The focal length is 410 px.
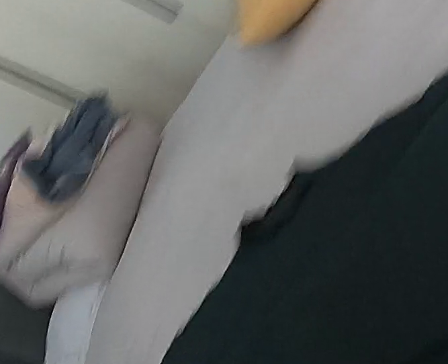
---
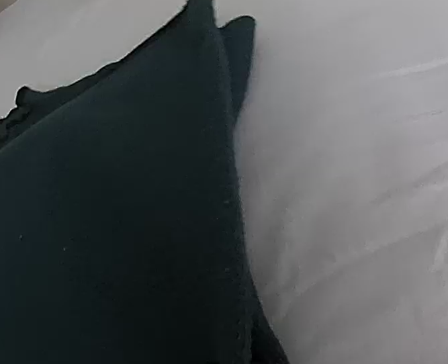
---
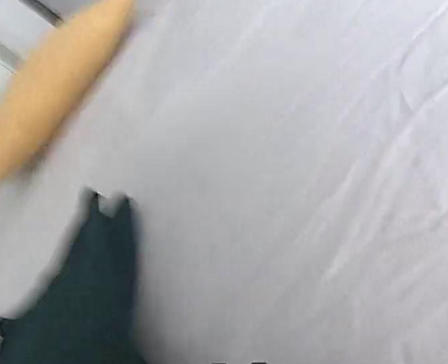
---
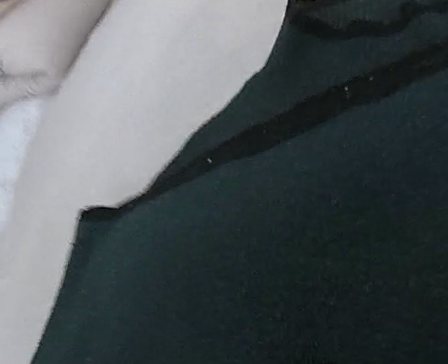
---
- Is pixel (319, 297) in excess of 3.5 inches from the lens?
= yes
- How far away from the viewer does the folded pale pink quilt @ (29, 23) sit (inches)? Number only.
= 35.9
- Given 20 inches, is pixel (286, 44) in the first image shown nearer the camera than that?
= no
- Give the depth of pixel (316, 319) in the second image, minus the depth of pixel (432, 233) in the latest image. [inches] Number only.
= 0.9
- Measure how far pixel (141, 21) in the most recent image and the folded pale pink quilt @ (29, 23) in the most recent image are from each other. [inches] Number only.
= 21.1
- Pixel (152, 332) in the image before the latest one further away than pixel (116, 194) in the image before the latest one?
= no
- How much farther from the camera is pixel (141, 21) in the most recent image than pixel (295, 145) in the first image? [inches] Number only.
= 4.6
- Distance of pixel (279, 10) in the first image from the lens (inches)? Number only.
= 25.2
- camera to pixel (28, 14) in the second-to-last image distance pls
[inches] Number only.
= 94.1
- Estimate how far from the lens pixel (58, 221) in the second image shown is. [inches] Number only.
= 7.6
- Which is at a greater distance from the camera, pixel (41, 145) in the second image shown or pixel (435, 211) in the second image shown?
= pixel (41, 145) in the second image shown
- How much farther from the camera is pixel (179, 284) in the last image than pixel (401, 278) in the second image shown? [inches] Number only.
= 1.8
